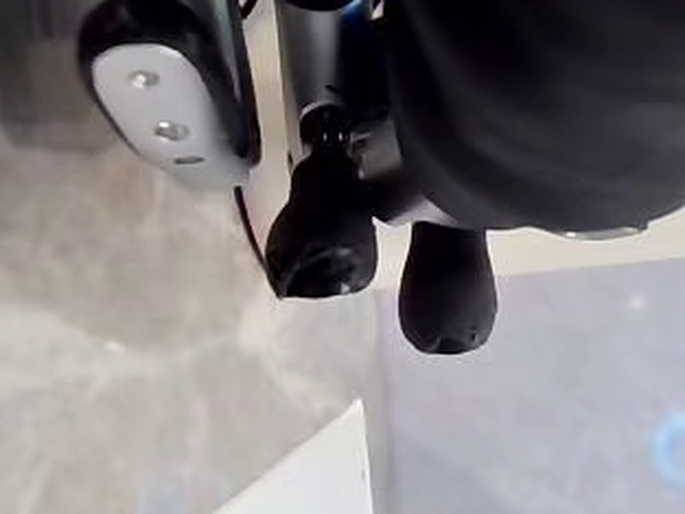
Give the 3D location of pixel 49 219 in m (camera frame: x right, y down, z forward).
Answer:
(-0.038, -0.005, 0.092)

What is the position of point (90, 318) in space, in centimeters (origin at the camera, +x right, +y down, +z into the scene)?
(-3.5, 0.9, 9.9)

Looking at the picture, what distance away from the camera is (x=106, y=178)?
0.102 meters

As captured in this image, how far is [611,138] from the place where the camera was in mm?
61

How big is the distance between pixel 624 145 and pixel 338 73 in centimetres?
6.5

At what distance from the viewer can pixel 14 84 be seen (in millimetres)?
85

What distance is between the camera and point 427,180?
0.278 ft

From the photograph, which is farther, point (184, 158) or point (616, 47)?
point (184, 158)

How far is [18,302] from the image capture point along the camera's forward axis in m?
0.084

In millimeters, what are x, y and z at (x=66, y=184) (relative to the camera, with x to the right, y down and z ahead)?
(-37, -10, 94)

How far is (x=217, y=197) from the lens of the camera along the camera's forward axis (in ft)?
0.473

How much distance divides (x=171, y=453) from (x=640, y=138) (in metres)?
0.097

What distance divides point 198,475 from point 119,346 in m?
0.044

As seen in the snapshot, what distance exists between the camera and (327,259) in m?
0.103

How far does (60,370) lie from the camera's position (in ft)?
0.293

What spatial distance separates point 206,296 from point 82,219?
0.154ft

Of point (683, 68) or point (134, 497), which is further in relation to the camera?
point (134, 497)

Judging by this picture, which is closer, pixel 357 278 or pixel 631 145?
pixel 631 145

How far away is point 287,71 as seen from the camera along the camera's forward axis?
12.1 cm

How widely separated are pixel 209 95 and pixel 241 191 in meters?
0.076

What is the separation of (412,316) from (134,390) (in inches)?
1.75
